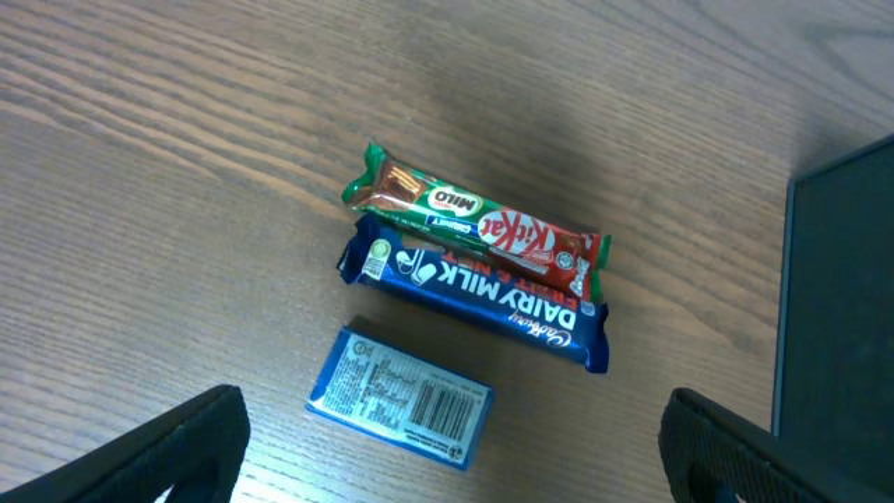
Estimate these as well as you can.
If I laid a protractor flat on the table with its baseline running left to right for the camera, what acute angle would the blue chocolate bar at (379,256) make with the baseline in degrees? about 19°
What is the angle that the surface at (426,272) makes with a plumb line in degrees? about 82°
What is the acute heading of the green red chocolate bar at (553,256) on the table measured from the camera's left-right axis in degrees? about 19°
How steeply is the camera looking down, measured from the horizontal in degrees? about 73°
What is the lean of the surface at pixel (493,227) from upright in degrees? about 81°
